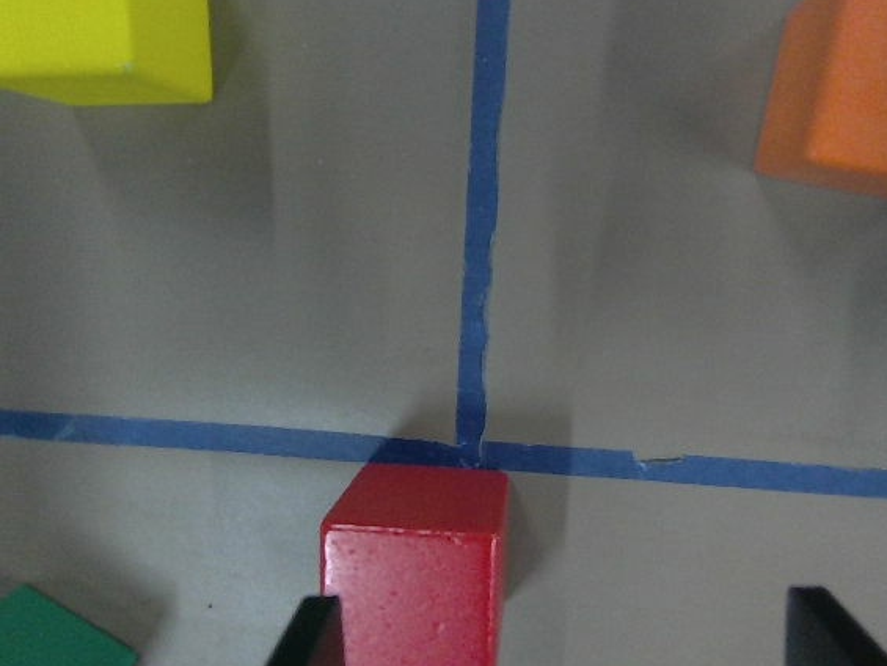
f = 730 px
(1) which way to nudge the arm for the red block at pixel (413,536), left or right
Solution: left
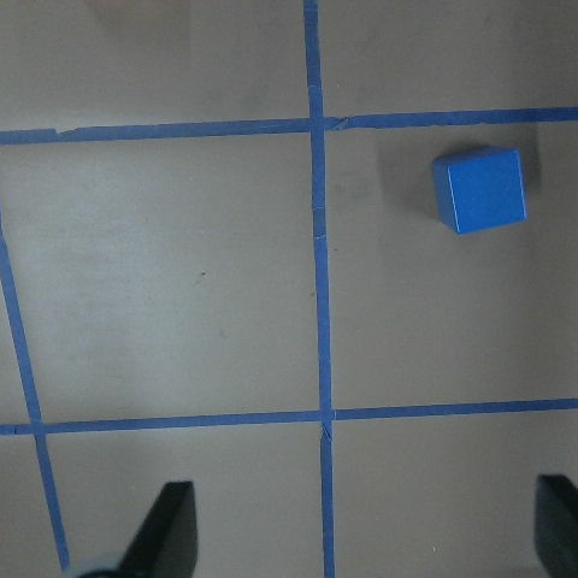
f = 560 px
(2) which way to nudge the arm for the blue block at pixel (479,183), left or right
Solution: right
